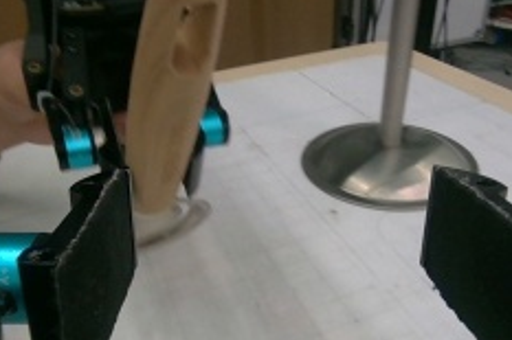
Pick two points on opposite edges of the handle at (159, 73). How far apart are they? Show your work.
Physical size ~ 2.0 cm
Edge pixels: (132, 68), (209, 84)
Size in the image = sqrt((209 - 132)**2 + (84 - 68)**2) = 79 px
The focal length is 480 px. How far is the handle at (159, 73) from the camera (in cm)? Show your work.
Distance from the camera = focal length * physical size / size in the image = 480 * 2.0 / 79 = 12.2 cm
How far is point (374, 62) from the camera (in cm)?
64.2
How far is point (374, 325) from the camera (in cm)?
27.1
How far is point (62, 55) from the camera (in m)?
0.202
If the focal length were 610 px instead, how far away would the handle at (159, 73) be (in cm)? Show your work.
Distance from the camera = focal length * physical size / size in the image = 610 * 2.0 / 79 = 15.4 cm
